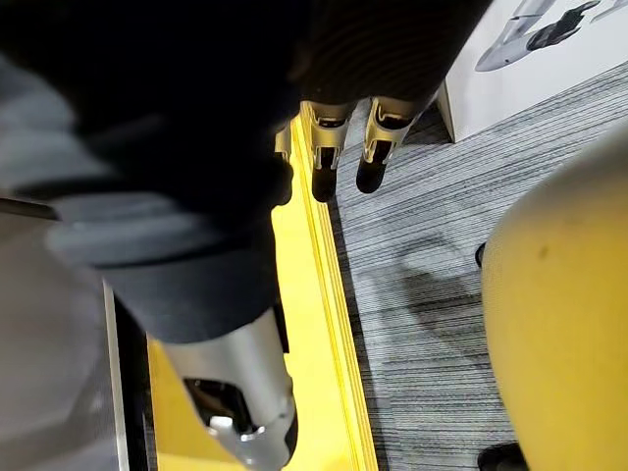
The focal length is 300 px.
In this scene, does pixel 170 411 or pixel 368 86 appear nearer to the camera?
pixel 368 86

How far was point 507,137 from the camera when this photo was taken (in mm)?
475

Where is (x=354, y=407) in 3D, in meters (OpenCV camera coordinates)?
(0.072, 0.233, 0.436)

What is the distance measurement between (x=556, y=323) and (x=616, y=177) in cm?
6.0

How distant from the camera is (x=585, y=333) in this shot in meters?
0.110

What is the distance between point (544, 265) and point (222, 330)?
136 mm

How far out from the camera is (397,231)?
0.564 m

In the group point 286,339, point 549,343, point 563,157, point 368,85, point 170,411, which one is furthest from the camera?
point 170,411

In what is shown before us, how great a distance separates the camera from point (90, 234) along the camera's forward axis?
52mm

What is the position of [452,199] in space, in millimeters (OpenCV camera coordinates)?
(257, -86, 515)

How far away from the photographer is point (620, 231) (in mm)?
103

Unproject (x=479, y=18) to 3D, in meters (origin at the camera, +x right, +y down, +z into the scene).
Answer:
(0.037, -0.049, 0.062)

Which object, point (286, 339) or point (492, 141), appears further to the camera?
point (492, 141)

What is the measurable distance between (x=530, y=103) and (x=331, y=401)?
1.794ft

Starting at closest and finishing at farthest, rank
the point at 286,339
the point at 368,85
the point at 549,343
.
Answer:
the point at 368,85
the point at 286,339
the point at 549,343

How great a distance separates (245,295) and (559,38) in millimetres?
492

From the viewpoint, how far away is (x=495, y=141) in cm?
48.4

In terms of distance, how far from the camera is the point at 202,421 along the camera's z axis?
84mm

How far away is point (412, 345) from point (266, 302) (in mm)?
543

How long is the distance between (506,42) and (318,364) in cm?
46.5

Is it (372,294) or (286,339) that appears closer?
(286,339)

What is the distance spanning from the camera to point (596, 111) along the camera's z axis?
1.365 feet

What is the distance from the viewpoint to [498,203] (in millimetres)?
478
